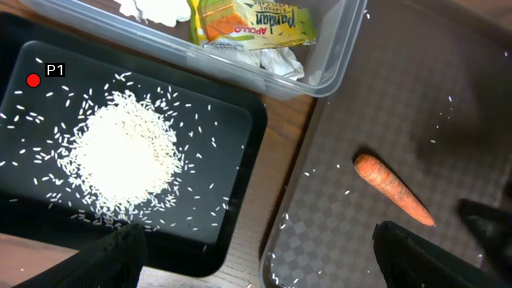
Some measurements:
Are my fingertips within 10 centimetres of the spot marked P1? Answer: no
